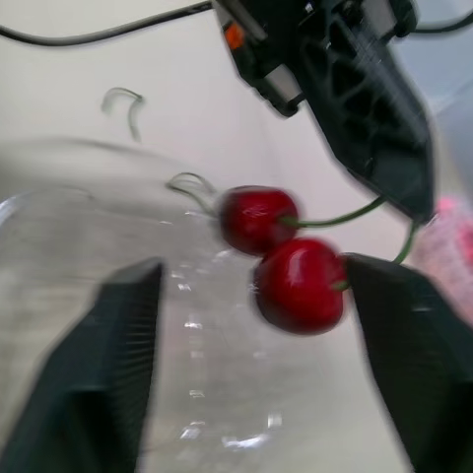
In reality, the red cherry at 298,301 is 20 mm wide.
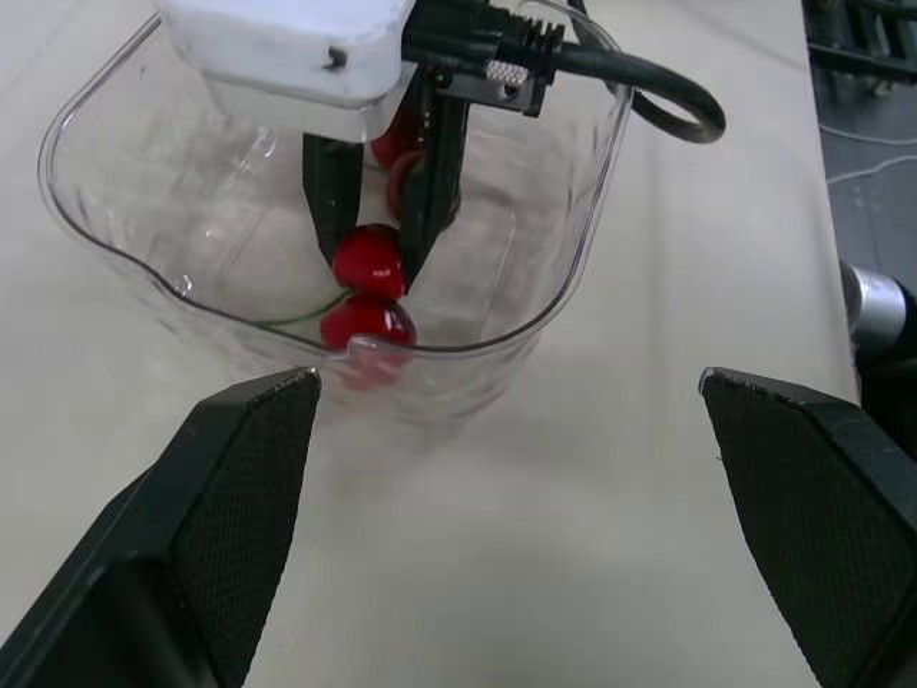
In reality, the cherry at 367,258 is 26 mm wide.
